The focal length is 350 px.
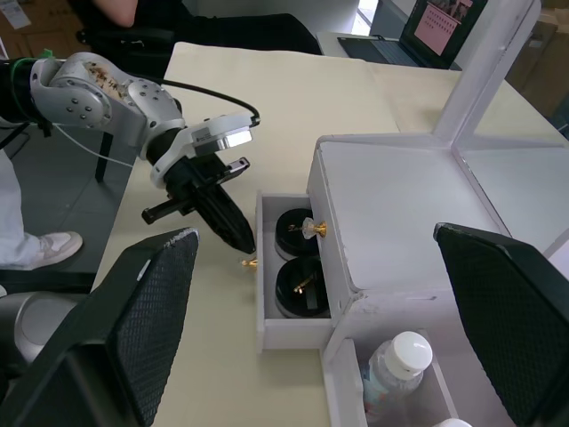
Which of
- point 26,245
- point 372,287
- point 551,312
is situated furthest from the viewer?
point 26,245

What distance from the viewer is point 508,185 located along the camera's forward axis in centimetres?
29.0

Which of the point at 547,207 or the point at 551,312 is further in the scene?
the point at 547,207

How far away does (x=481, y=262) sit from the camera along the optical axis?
8.1cm

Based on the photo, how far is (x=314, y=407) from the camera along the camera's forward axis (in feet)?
0.906

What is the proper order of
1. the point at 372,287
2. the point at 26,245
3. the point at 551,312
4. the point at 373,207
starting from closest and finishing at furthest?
the point at 551,312 → the point at 372,287 → the point at 373,207 → the point at 26,245

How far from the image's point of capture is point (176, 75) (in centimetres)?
59.6

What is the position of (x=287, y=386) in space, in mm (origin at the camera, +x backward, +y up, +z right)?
(-284, -146, 2)

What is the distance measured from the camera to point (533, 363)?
6.5cm

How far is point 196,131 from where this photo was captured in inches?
11.10

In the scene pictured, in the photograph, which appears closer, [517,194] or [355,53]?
[517,194]

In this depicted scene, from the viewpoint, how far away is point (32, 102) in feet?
0.981

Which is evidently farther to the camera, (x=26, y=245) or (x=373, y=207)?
(x=26, y=245)

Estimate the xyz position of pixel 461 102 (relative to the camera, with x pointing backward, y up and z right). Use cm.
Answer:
(-29.8, 9.3, 15.4)

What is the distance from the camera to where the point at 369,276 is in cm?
22.5

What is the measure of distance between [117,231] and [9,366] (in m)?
0.171

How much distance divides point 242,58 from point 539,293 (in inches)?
27.30

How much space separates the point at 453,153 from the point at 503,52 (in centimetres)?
9.3

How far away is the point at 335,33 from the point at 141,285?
52.17 inches

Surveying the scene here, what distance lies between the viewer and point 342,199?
0.273 meters

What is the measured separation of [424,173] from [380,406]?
0.629ft

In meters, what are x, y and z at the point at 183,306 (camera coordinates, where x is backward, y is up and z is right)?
(-0.090, -0.025, -0.026)

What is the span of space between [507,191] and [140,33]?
1.003 metres
